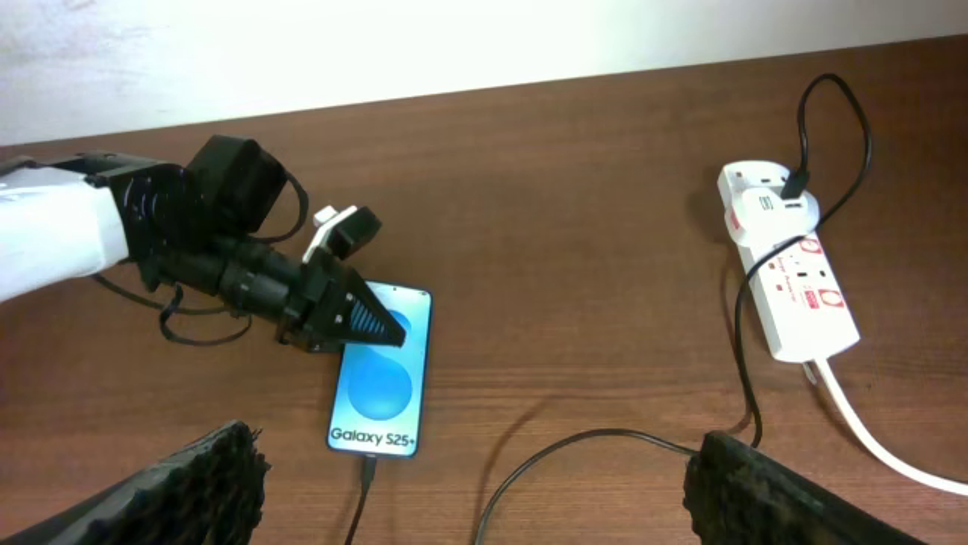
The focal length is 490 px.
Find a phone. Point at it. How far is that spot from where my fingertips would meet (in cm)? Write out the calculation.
Where the fingertips would meet: at (478, 452), depth ≈ 9.5 cm
Phone: at (378, 403), depth ≈ 41.8 cm
Ahead = object depth - fingertip depth = 41.8 - 9.5 = 32.3 cm
Right of the fingertips ≈ -8.6 cm
Down from the fingertips ≈ 7.7 cm
Straight-line distance = √(ahead² + right² + down²) = √(32.3² + (-8.6)² + 7.7²) = 34.3 cm
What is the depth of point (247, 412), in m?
0.454
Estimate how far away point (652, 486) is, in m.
0.378
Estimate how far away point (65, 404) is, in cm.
48.2
